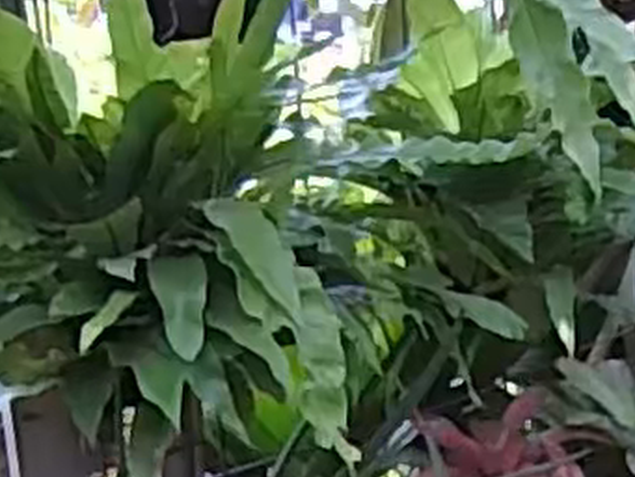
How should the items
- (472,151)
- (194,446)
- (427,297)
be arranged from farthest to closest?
(194,446), (427,297), (472,151)

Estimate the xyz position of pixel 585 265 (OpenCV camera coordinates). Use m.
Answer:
(0.440, 0.044, 1.888)

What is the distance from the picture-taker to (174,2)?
48.41 inches

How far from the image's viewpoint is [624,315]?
1.910 metres

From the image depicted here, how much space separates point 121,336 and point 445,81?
1.725 feet

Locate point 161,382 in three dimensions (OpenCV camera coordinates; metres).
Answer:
(-0.137, 0.127, 1.032)

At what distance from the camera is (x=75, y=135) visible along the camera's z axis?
114.2 centimetres

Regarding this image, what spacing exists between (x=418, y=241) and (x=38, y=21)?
0.502m

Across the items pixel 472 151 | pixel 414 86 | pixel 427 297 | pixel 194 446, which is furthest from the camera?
pixel 194 446

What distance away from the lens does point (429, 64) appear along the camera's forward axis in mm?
1388

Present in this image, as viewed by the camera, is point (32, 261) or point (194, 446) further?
point (194, 446)

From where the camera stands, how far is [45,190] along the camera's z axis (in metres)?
1.157

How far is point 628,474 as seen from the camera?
4.998 ft

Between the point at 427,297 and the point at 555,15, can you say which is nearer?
the point at 555,15

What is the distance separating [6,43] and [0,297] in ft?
0.775

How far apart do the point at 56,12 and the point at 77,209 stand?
0.903 ft

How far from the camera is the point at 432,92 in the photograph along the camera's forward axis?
139.9 centimetres

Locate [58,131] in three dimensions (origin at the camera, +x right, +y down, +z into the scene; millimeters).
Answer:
(-245, -101, 1123)

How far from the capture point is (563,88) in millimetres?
963

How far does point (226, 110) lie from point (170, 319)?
26.7cm

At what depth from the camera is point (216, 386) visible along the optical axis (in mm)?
1082

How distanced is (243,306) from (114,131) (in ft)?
0.732

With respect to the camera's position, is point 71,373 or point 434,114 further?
point 434,114
